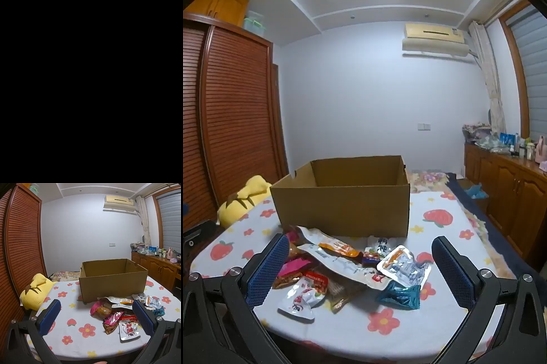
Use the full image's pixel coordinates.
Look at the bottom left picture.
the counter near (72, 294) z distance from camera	43.1 centimetres
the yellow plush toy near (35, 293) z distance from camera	55.0 centimetres
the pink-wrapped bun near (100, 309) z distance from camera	27.7 centimetres
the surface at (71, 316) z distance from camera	29.3 centimetres
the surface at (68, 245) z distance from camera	209.5 centimetres
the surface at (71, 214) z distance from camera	179.4 centimetres
